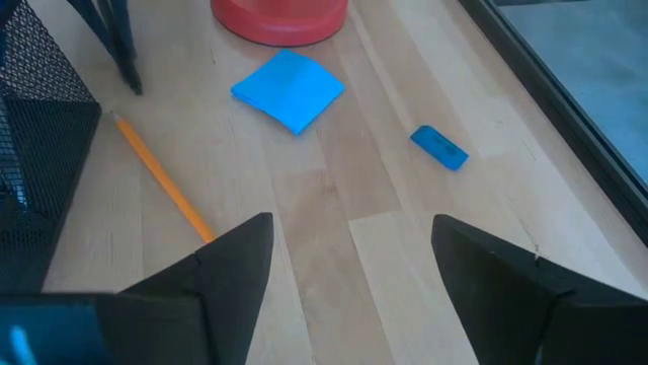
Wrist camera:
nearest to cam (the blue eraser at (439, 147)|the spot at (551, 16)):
The blue eraser at (439, 147).
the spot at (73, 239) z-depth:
21 centimeters.
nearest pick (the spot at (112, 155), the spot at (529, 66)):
The spot at (112, 155).
